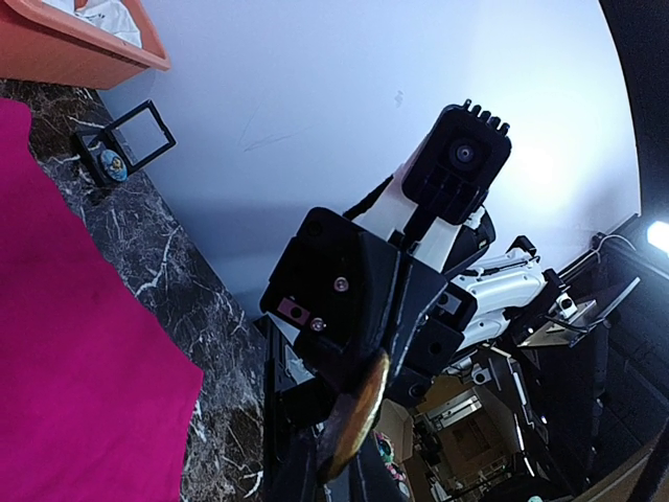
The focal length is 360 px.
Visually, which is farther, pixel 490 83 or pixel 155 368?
pixel 490 83

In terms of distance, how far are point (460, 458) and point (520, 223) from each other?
469.5 cm

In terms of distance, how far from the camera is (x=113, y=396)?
8.44 inches

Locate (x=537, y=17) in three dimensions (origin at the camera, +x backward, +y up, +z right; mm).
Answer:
(-492, 443, 401)

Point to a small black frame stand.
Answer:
[125,136]

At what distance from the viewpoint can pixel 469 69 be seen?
529mm

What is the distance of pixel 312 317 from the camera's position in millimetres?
162

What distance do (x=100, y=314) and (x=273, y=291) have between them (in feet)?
0.552

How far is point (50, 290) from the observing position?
0.673 feet

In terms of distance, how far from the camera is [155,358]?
286 millimetres

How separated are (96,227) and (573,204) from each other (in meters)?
0.841

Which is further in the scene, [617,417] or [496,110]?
[617,417]

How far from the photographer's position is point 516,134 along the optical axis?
1.901 ft

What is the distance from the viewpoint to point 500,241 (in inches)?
26.08

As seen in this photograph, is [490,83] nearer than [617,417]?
Yes

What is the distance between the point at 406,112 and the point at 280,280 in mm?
467

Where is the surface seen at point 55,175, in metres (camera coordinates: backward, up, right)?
(-0.264, 0.072, -0.251)

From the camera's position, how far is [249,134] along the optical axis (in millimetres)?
536
